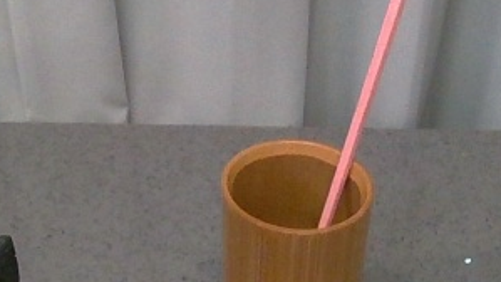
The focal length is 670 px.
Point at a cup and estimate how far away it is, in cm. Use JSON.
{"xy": [295, 272], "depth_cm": 34.5}
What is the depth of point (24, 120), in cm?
66.1
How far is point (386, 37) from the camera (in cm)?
36.6
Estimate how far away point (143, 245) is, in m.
0.506
